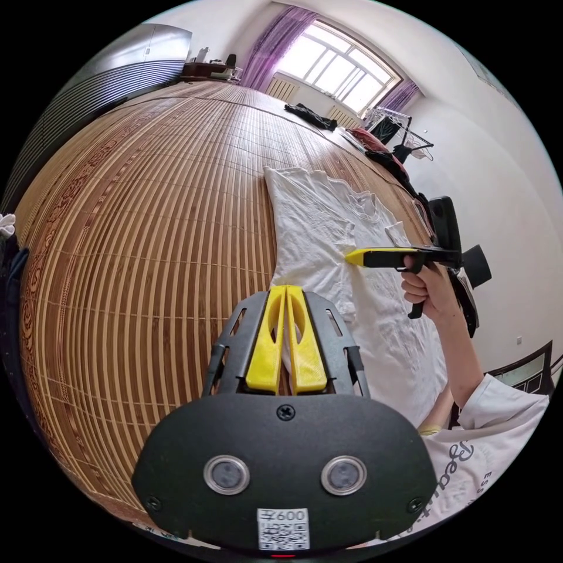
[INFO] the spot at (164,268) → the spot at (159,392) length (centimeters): 14.5
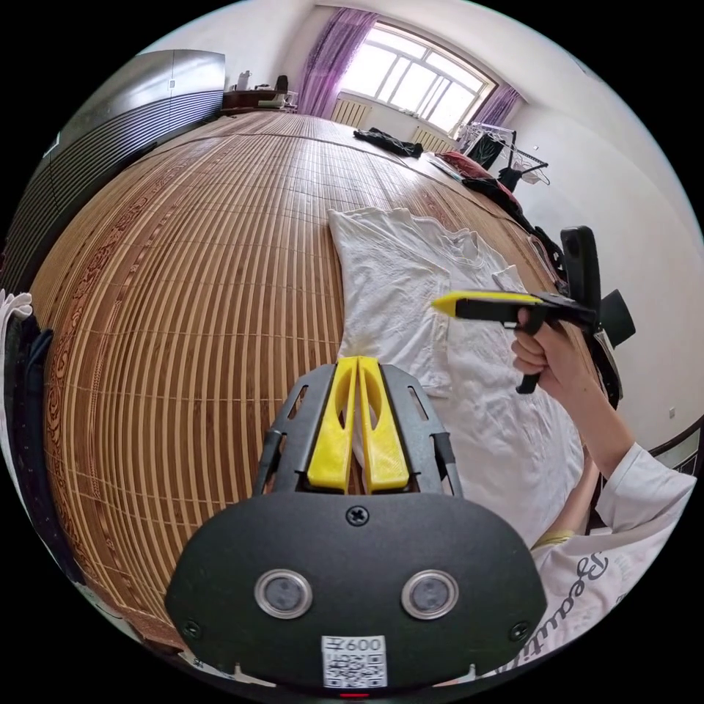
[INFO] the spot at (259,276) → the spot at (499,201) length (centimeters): 156.4
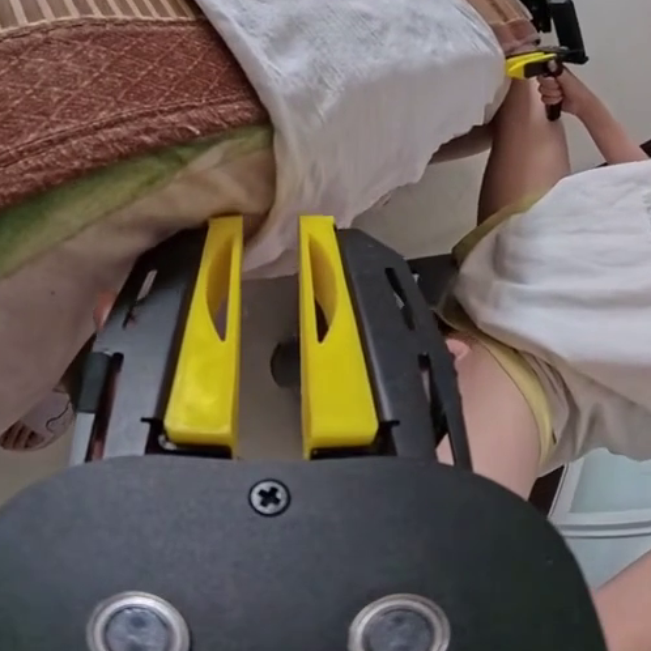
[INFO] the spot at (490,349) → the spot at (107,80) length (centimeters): 53.5
